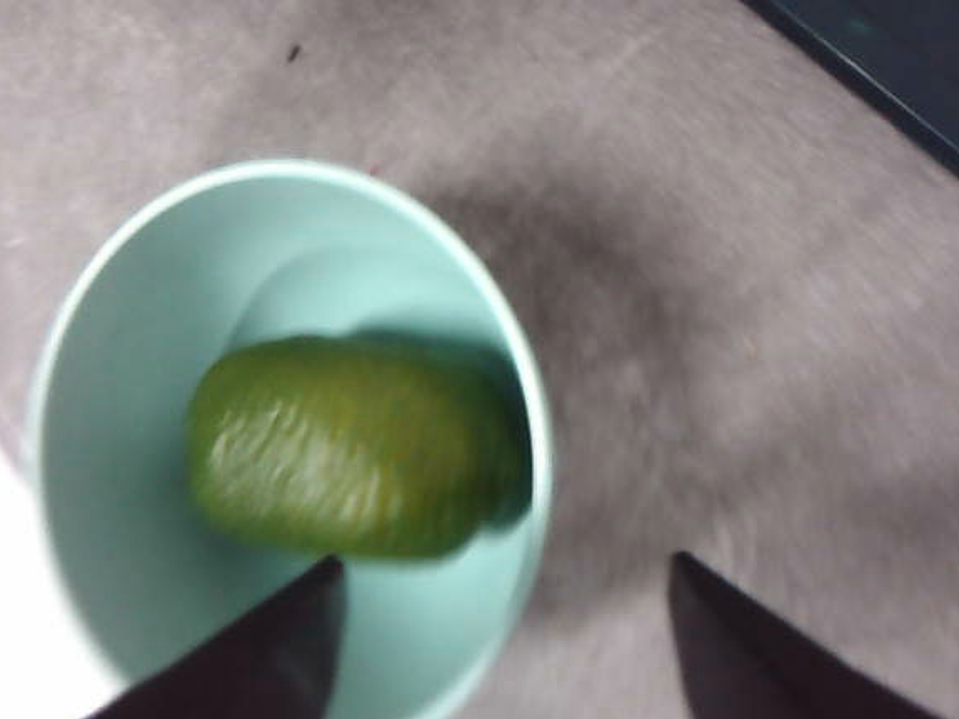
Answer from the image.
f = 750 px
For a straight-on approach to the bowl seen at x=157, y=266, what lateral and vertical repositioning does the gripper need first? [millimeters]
78 mm to the left, 39 mm up
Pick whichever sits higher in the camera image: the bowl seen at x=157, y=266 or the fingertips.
the bowl seen at x=157, y=266
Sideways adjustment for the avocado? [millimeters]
33 mm to the left
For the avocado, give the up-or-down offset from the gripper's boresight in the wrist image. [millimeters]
7 mm up
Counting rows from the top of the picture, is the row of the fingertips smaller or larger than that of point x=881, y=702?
smaller
